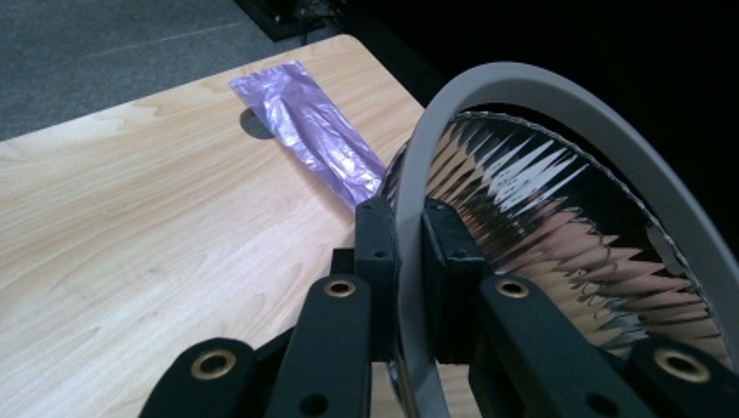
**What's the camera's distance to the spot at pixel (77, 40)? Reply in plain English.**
From the viewpoint of this photo, the spot at pixel (77, 40) is 113.8 cm away.

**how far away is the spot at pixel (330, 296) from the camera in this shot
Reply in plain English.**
The range from the camera to the spot at pixel (330, 296) is 6.9 cm.

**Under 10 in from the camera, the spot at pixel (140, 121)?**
no

